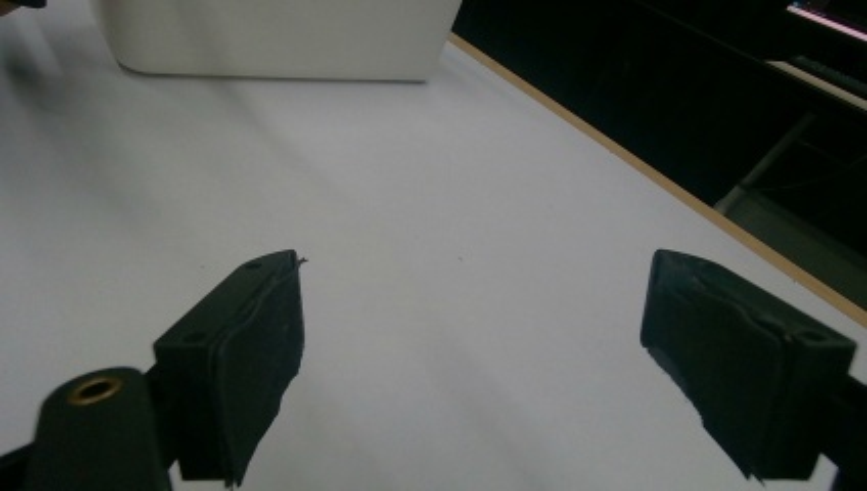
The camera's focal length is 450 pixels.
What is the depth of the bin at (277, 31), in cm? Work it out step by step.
Real span ~ 25.7 cm
Opposite edges: (107, 40), (444, 40)
Span in pixels = 444 - 107 = 337 px
Distance from the camera = focal length * real span / span in pixels = 450 * 25.7 / 337 = 34.3 cm
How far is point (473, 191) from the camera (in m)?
0.32
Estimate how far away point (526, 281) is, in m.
0.26
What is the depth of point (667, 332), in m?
0.09
